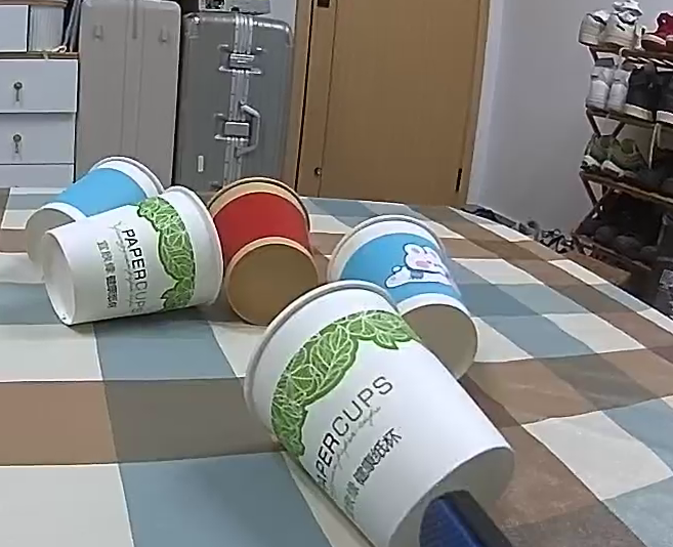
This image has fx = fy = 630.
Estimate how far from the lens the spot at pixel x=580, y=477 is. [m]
approximately 0.324 m

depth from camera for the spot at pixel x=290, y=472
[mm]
approximately 286 mm

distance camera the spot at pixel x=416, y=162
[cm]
approximately 330.0 cm

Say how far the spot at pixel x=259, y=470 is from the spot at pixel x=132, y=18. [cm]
approximately 201.1 cm

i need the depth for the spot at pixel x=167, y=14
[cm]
approximately 198.6 cm

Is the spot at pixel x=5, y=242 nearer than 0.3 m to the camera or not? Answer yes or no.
no

